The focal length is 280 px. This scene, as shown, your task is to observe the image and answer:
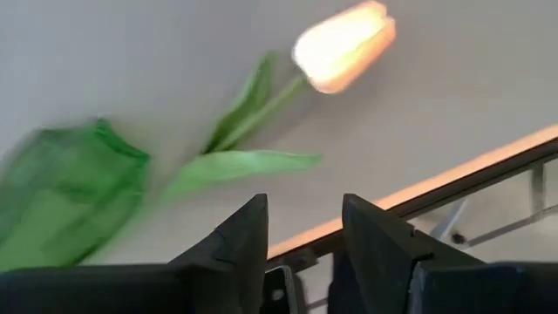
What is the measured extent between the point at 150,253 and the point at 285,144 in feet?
0.464

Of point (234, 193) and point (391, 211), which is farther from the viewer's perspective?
point (391, 211)

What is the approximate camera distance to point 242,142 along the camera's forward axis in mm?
175

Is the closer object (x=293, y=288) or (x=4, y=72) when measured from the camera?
(x=4, y=72)

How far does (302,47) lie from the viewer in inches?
5.41

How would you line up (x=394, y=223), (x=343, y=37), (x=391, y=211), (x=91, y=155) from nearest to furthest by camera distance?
1. (x=394, y=223)
2. (x=343, y=37)
3. (x=91, y=155)
4. (x=391, y=211)

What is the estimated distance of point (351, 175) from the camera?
0.671ft

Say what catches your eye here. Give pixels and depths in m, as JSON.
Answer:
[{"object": "cream tulip", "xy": [343, 45], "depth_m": 0.132}, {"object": "green vase", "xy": [64, 196], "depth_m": 0.160}]

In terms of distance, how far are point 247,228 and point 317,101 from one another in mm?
113

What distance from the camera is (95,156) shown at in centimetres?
15.7

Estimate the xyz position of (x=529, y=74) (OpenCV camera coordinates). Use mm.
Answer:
(153, -52, 176)

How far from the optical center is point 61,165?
15.4 cm

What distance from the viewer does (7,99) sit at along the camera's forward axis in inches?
5.77

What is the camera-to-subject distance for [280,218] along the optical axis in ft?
0.719

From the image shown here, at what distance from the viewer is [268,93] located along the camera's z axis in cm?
16.2

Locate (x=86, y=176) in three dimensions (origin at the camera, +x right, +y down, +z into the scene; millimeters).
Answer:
(-112, 11, 158)

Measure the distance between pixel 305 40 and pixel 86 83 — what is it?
11.6 cm

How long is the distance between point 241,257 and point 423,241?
0.044 metres
